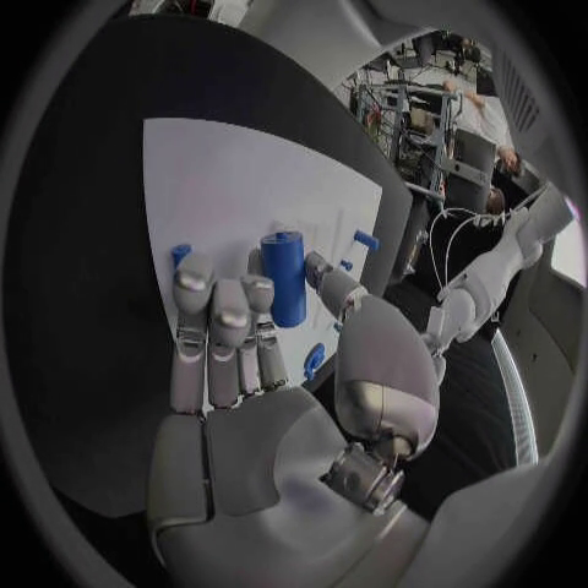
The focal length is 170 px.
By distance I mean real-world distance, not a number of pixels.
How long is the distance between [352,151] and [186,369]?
0.268 m

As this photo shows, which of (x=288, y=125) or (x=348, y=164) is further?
(x=348, y=164)

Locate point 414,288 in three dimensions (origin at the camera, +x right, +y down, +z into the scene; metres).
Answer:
(2.118, -0.063, 2.316)

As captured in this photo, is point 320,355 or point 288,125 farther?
point 320,355

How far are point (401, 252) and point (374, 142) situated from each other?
3.971ft

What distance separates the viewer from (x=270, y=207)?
0.145 metres

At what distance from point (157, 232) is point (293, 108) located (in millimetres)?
144

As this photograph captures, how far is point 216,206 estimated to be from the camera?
113 millimetres

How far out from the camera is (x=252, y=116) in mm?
101

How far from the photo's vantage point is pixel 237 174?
0.371ft

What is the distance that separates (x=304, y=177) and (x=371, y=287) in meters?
0.428

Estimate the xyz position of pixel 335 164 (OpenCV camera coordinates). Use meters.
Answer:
(0.056, -0.128, 0.176)

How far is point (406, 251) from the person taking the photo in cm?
112.5

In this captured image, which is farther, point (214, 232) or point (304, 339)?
point (304, 339)

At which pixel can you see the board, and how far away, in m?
(208, 173), 0.099 m

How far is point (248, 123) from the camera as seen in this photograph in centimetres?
10.1

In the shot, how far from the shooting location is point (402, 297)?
2.152 metres

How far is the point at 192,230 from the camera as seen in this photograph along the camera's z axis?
0.108 meters

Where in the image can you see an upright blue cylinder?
(286, 278)
